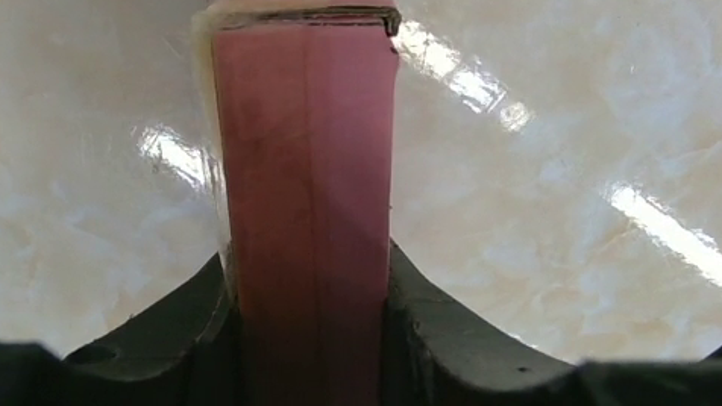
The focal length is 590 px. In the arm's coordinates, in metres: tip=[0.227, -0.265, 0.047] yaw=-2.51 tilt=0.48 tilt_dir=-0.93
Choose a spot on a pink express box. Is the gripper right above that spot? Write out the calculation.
Pink express box: pixel (299, 31)
Spot straight below the gripper: (313, 245)
Gap right in the picture: about 0.000 m
Gap up in the picture: about 0.062 m
Picture right, in the arm's axes = (cos(yaw), sin(yaw)) = (cos(-2.51), sin(-2.51)) = (-0.807, -0.590)
Picture up, in the arm's axes = (-sin(yaw), cos(yaw)) = (0.590, -0.807)
Move = gap right * picture right + gap up * picture up = 0.000 * (-0.807, -0.590) + 0.062 * (0.590, -0.807) = (0.037, -0.050) m
Target = tip + move = (0.227, -0.265) + (0.037, -0.050) = (0.264, -0.315) m
Length of the move = sqrt(0.037^2 + (-0.050)^2) = 0.062 m
Lined up (within 0.02 m)? 0.062 >= 0.02, so no
